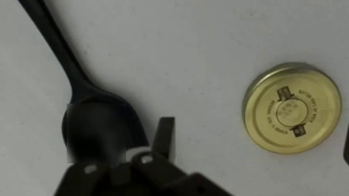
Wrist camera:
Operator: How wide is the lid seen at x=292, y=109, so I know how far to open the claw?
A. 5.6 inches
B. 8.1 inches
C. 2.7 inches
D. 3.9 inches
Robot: C. 2.7 inches
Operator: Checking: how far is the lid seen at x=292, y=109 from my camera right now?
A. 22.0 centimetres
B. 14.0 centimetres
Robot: A. 22.0 centimetres
